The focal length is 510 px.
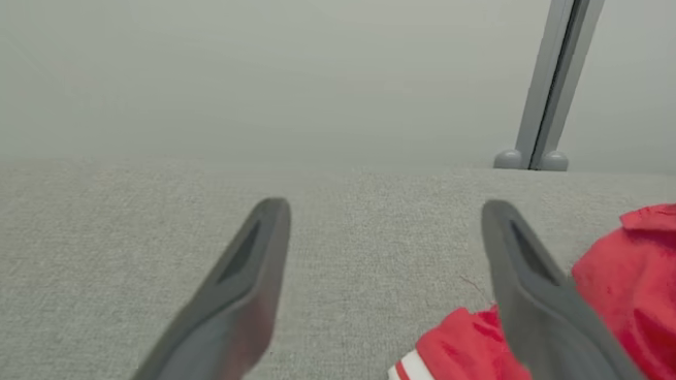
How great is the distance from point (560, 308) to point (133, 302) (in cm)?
24.7

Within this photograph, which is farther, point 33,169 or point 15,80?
point 15,80

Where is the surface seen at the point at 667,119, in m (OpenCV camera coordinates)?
(0.475, -0.102, 0.674)

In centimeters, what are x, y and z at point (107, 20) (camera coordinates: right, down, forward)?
(-28.2, -21.1, 65.4)

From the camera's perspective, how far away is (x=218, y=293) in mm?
80

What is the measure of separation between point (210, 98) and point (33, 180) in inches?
12.91

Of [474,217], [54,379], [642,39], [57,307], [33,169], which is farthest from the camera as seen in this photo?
[642,39]

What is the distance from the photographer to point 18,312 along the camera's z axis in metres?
0.269

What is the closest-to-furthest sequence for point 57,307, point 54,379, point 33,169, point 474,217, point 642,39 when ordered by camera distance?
point 54,379 < point 57,307 < point 474,217 < point 33,169 < point 642,39

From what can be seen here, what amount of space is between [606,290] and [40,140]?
29.94 inches

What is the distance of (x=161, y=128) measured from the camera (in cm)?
72.7

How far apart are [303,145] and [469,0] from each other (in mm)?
295

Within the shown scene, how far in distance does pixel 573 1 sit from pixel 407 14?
8.55 inches

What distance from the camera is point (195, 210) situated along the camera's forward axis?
0.354m

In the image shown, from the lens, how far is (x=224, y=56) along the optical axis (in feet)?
2.192

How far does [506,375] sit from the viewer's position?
0.677ft

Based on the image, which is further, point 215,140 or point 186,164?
point 215,140

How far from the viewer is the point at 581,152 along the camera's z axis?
71.3 centimetres

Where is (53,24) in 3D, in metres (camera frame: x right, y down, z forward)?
(-0.351, -0.206, 0.661)

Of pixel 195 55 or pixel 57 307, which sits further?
pixel 195 55

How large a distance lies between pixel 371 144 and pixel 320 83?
112mm

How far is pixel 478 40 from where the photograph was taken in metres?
0.633

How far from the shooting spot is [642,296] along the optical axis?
0.212 m
